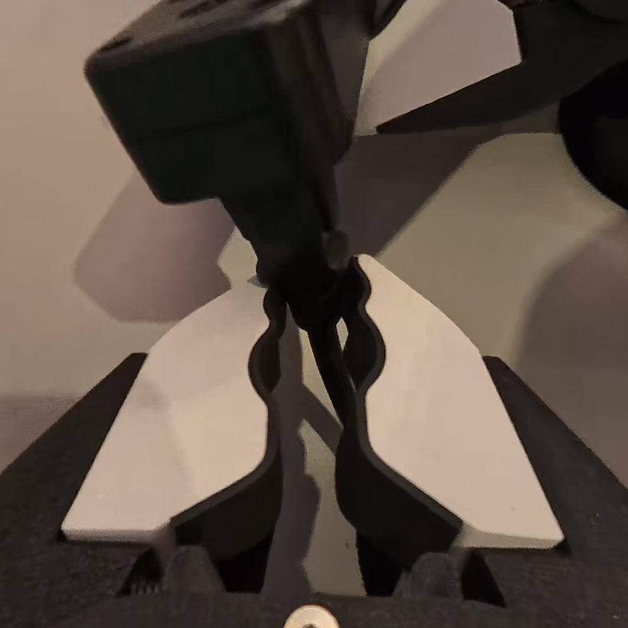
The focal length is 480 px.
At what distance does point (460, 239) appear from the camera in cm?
21.3

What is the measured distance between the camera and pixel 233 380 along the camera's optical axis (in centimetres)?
8.8

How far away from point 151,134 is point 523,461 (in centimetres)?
7.9

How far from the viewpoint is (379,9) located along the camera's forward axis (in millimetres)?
206

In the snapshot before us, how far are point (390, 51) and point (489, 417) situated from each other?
9.6 cm

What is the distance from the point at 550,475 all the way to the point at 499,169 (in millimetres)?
185

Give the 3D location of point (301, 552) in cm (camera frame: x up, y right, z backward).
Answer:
(-8.9, -0.5, -18.1)

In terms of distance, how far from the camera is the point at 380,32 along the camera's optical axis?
119 millimetres

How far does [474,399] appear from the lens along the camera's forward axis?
0.278ft

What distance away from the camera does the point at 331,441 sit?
188mm

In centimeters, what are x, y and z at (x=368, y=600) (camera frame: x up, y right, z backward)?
(-3.2, 0.6, -5.4)

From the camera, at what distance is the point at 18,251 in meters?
0.167

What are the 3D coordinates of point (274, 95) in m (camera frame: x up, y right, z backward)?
(0.033, -0.006, -0.071)

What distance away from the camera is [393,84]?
0.125 m

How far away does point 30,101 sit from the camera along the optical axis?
6.82 inches
